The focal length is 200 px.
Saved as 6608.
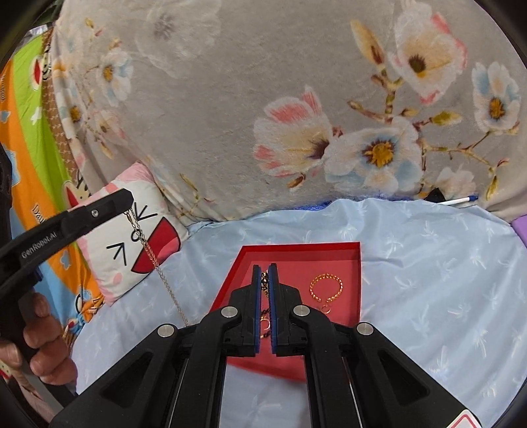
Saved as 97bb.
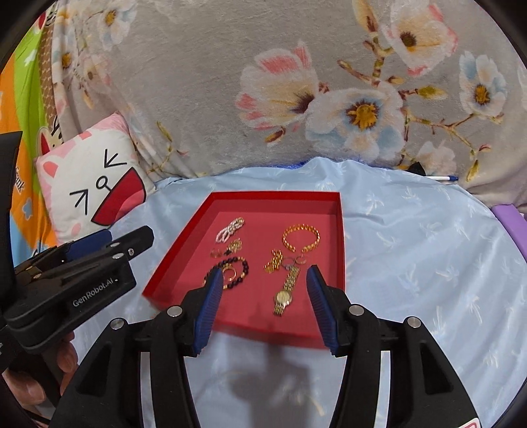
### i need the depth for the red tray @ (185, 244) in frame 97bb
31.3cm

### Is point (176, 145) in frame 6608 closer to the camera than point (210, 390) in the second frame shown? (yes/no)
no

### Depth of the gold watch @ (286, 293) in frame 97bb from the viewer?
24.6cm

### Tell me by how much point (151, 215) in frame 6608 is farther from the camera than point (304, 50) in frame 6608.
31.0cm

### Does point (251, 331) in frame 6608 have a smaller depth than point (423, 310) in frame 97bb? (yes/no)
yes

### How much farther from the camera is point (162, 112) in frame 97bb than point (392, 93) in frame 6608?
17.3cm

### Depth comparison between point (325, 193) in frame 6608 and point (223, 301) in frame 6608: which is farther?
point (325, 193) in frame 6608

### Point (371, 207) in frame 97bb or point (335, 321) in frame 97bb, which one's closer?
point (335, 321) in frame 97bb

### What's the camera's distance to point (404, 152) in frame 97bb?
36.9cm

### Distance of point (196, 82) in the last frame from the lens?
34.8cm

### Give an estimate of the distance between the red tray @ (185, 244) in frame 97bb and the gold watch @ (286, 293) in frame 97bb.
18.0cm

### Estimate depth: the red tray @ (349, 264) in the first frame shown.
35.9cm

